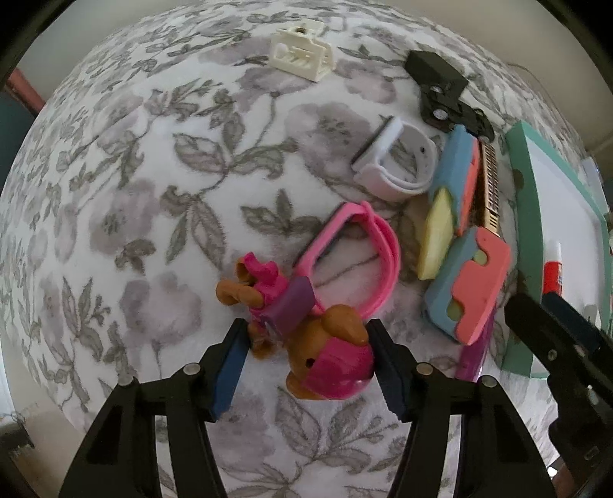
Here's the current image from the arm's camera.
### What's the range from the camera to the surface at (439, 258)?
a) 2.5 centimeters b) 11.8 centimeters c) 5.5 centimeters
b

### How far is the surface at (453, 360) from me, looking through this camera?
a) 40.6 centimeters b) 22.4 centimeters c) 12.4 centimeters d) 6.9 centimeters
c

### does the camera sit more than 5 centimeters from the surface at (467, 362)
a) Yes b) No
a

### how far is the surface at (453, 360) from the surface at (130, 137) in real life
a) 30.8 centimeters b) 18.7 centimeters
a

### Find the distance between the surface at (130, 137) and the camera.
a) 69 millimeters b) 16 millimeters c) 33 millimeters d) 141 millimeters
d

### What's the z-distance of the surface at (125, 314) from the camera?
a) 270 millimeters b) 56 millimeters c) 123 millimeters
c

